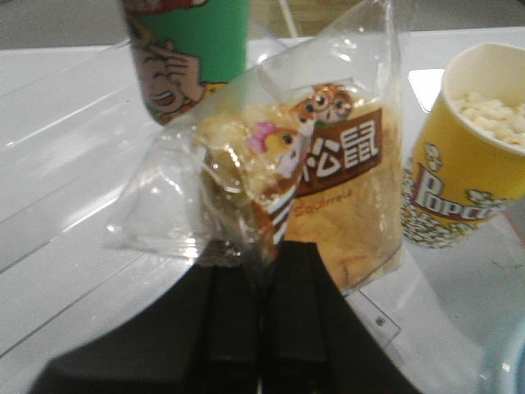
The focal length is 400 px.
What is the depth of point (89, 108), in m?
0.52
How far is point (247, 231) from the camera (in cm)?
10.3
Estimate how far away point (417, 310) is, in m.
0.38
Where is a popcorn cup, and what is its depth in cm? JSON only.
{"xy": [465, 176], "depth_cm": 31.2}
